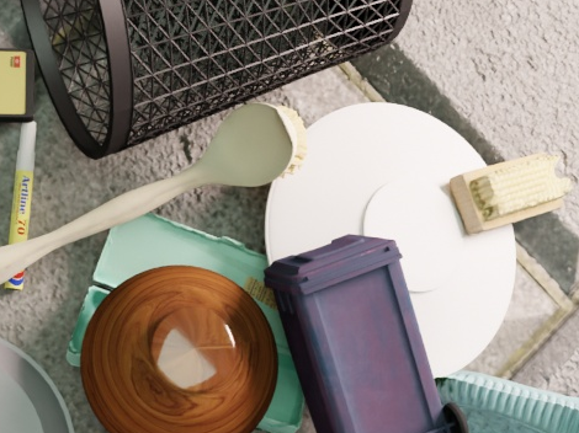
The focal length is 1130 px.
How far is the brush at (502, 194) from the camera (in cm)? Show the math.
Edge pixels: (459, 214), (570, 179)
Real size parallel to the image plane ≈ 9.4 cm
Apparent size = sqrt((570 - 459)^2 + (214 - 179)^2) = 116 px
Depth = focal length * real size / apparent size = 1130 * 9.4 / 116 = 91.6 cm
